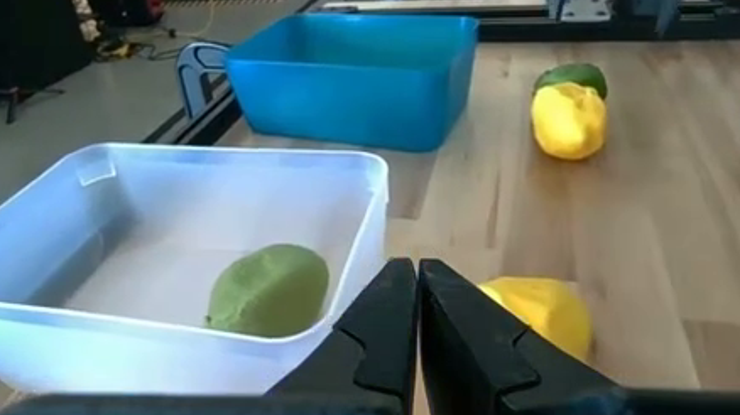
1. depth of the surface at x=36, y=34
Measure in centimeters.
322.5
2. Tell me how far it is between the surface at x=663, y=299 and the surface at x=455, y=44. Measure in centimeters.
27.4
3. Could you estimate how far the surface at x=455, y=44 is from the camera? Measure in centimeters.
45.6
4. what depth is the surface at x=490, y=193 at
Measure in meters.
0.353
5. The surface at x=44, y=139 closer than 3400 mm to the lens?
Yep
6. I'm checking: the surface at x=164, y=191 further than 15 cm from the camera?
Yep
